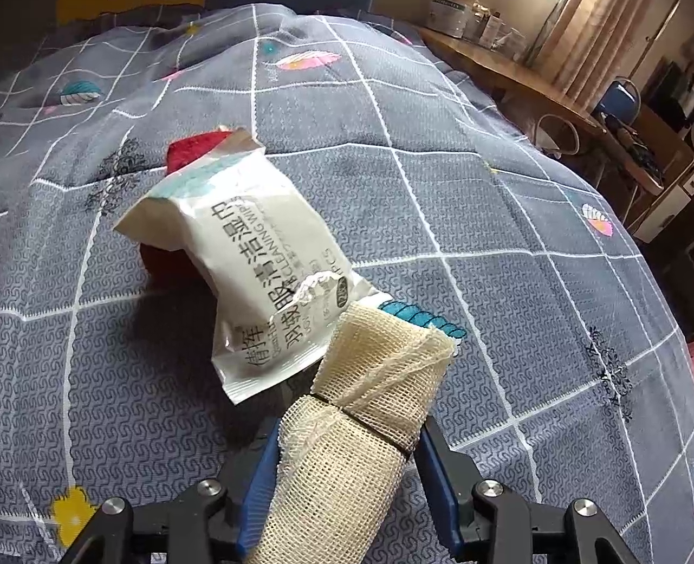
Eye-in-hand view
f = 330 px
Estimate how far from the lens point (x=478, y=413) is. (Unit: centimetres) about 14.3 cm
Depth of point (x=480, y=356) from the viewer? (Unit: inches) about 6.4 in
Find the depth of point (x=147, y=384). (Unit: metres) about 0.119 m
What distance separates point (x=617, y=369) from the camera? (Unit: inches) about 7.2 in
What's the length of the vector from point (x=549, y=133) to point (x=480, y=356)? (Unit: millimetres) about 963 mm
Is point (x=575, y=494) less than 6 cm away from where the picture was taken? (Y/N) N
